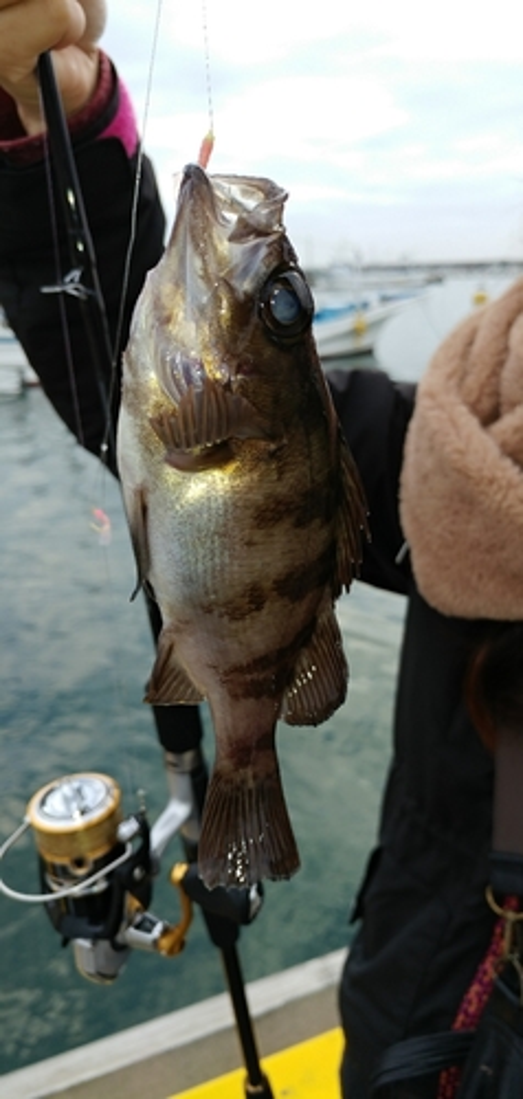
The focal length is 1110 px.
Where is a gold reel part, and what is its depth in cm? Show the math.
Position in the image: (75, 818)
Edge pixels: (40, 853), (113, 779)
Size in pixels = sqrt((113 - 40)^2 + (853 - 779)^2) = 104 px
Physical size: about 4.8 cm
Distance = focal length * physical size / size in pixels = 1110 * 4.8 / 104 = 51.2 cm
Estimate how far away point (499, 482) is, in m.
0.432
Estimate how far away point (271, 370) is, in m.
0.336
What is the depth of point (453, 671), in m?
0.479
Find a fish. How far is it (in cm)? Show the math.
Position in the image: (238, 502)
Edge pixels: (218, 179), (258, 878)
Size in pixels = sqrt((258 - 218)^2 + (878 - 179)^2) = 700 px
Physical size: about 21.1 cm
Distance = focal length * physical size / size in pixels = 1110 * 21.1 / 700 = 33.5 cm
